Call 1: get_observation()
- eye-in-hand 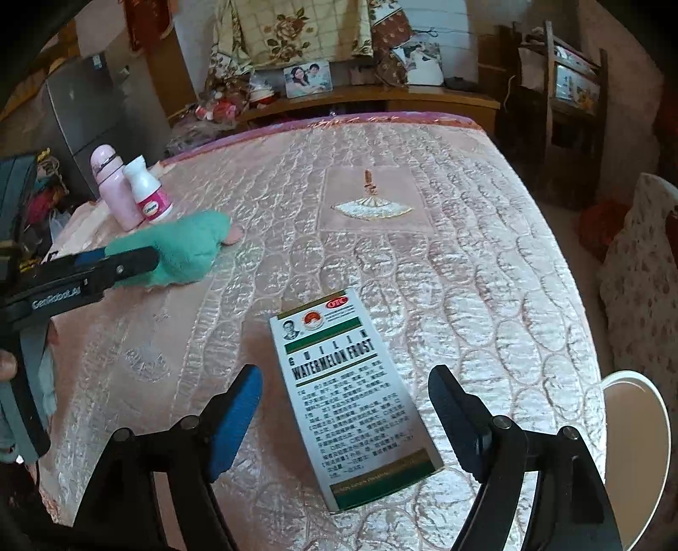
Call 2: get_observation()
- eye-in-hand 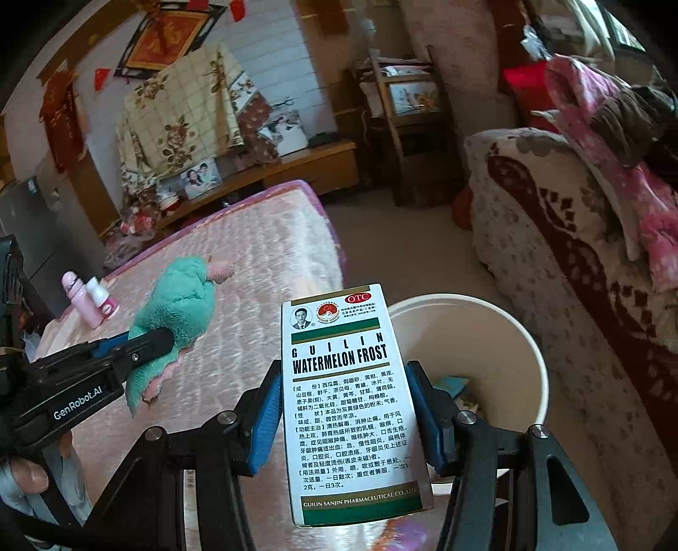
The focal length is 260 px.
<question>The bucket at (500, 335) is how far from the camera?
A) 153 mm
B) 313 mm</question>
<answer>B) 313 mm</answer>
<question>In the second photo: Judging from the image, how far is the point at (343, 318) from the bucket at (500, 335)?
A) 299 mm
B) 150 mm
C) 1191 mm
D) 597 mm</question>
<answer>A) 299 mm</answer>
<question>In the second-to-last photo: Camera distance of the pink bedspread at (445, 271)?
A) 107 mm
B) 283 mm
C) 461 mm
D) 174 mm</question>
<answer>D) 174 mm</answer>
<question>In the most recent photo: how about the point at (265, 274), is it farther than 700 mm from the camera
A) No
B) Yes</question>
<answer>A) No</answer>
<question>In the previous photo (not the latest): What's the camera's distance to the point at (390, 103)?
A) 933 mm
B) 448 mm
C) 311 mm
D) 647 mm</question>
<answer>A) 933 mm</answer>
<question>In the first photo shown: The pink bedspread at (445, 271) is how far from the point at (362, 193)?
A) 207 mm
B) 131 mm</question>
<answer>B) 131 mm</answer>
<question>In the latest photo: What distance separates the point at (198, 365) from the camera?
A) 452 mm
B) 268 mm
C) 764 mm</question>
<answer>B) 268 mm</answer>
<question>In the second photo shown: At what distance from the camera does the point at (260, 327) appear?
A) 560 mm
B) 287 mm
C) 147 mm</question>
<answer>B) 287 mm</answer>
